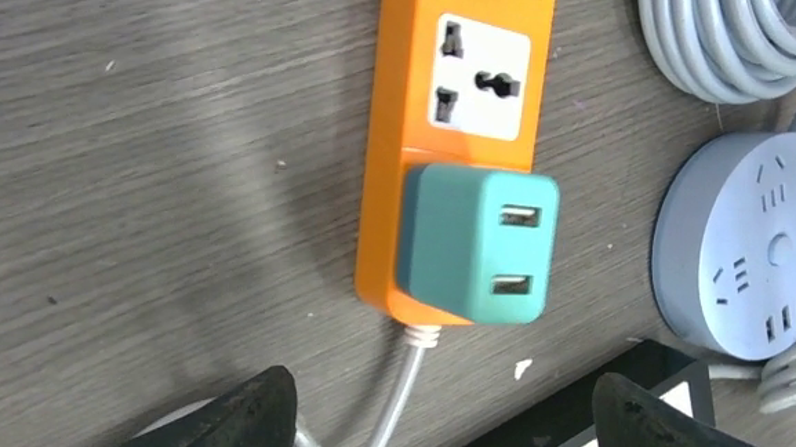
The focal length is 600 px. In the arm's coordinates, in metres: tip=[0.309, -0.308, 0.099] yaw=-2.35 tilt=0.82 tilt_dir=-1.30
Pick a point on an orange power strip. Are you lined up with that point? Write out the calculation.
Orange power strip: at (462, 51)
Where the gripper would land, going straight down: (342, 322)
Offset right in the image ≈ 0.030 m
Offset up in the image ≈ 0.089 m
Image right, in the arm's axes = (cos(yaw), sin(yaw)) = (cos(-2.35), sin(-2.35)) = (-0.703, -0.711)
Image up, in the arm's axes = (-sin(yaw), cos(yaw)) = (0.711, -0.703)
Move = offset right × image right + offset up × image up = 0.030 × (-0.703, -0.711) + 0.089 × (0.711, -0.703) = (0.042, -0.084) m
Goal = tip + move = (0.309, -0.308) + (0.042, -0.084) = (0.351, -0.392) m
Distance to move = √(0.042² + (-0.084)²) = 0.094 m
Lined up (within 0.02 m)? 0.094 ≥ 0.02, so no
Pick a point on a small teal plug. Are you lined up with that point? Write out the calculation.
Small teal plug: at (479, 210)
Where the gripper would land, going straight down: (342, 322)
Offset right in the image ≈ 0.012 m
Offset up in the image ≈ 0.042 m
Image right, in the arm's axes = (cos(yaw), sin(yaw)) = (cos(-2.35), sin(-2.35)) = (-0.703, -0.711)
Image up, in the arm's axes = (-sin(yaw), cos(yaw)) = (0.711, -0.703)
Move = offset right × image right + offset up × image up = 0.012 × (-0.703, -0.711) + 0.042 × (0.711, -0.703) = (0.021, -0.038) m
Goal = tip + move = (0.309, -0.308) + (0.021, -0.038) = (0.330, -0.346) m
Distance to move = √(0.021² + (-0.038)²) = 0.043 m
Lined up (within 0.02 m)? 0.043 ≥ 0.02, so no
